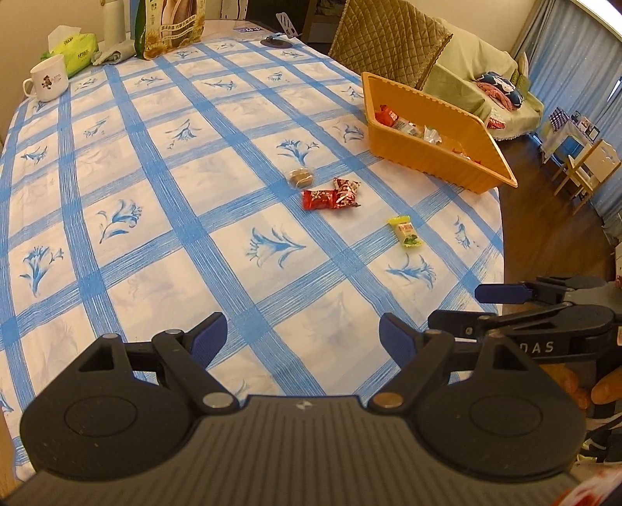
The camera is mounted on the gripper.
> quick q: the green snack bag at (170, 27) under 100 cm from the cam? (yes/no)
Yes
> what depth is the red packet at (319, 199) at
That's 31.8 cm.
> What's the camera depth reading for the red-and-silver packet at (345, 191)?
Roughly 33.3 cm from the viewpoint.
> At what distance from the camera does the surface at (498, 89) appear?
Somewhere near 202.4 cm.
> Can you measure the surface at (515, 132) to the green snack bag at (170, 27)?
~337.1 cm
